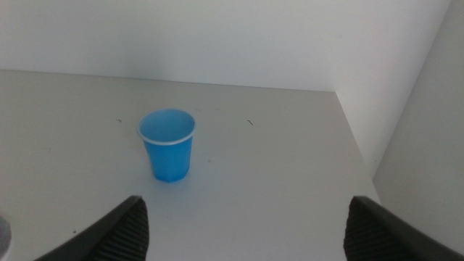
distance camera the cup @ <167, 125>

16.9 inches.

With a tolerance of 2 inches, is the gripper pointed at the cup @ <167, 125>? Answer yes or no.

No.

